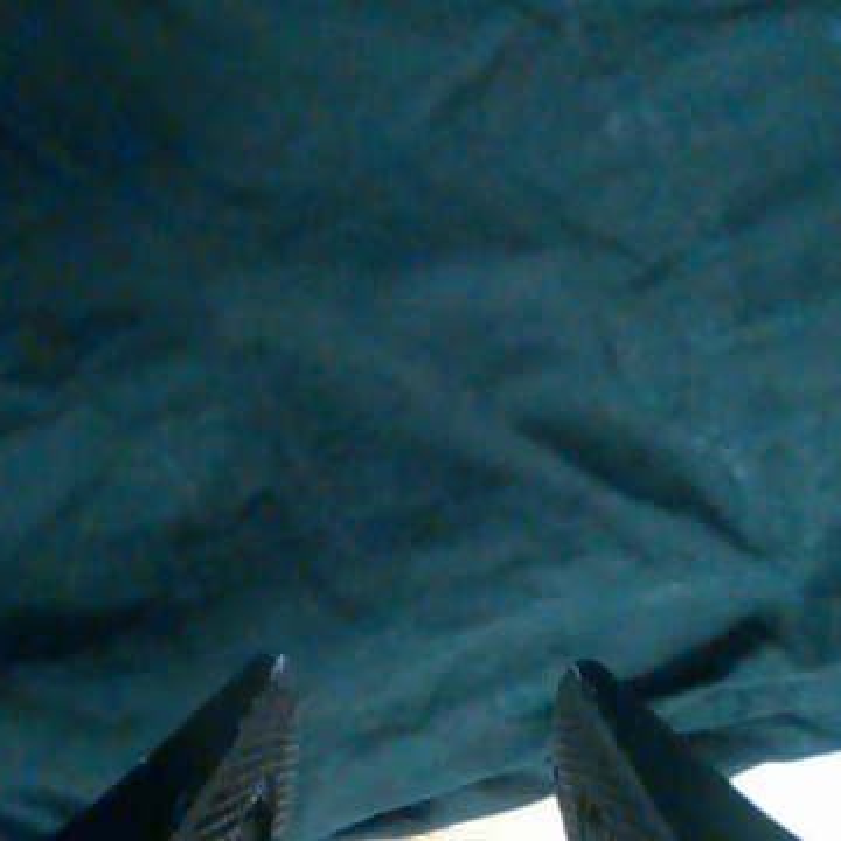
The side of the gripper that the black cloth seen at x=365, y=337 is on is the left.
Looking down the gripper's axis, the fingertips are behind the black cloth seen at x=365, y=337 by 116 millimetres.
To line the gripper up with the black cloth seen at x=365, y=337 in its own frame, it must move 8 millimetres up.
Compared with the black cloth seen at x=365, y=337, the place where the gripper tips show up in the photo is lower.
